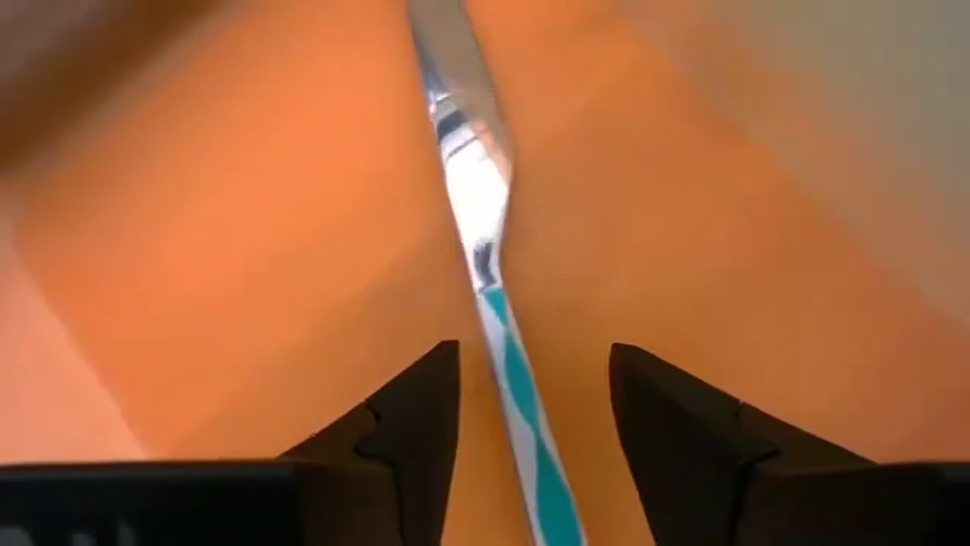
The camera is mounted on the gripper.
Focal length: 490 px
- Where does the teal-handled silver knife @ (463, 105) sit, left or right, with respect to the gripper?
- Left.
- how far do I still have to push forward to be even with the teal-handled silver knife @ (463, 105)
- Looks like 0.03m.
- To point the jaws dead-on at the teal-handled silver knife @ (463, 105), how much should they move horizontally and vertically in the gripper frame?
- The gripper should go 0.02m to the left and 0.05m up.
